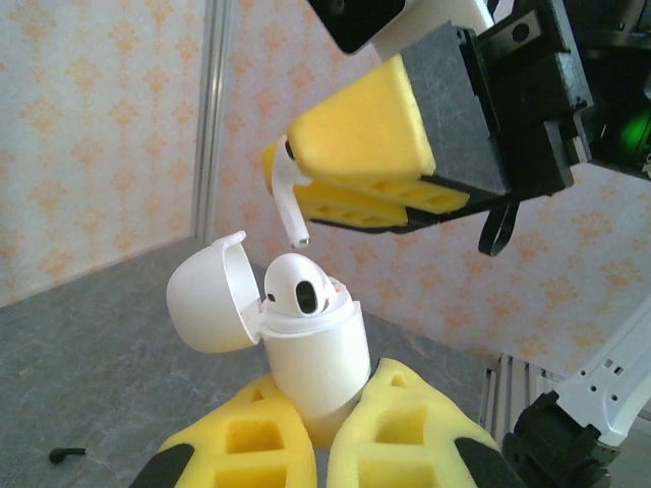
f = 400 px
[request] Which way should a virtual pan shift the view, left or right, so that the lid drifts toward the edge?
[reply] Right
[request] After turning this image 90 degrees to the right, is the lid in the top or bottom half?
[reply] Top
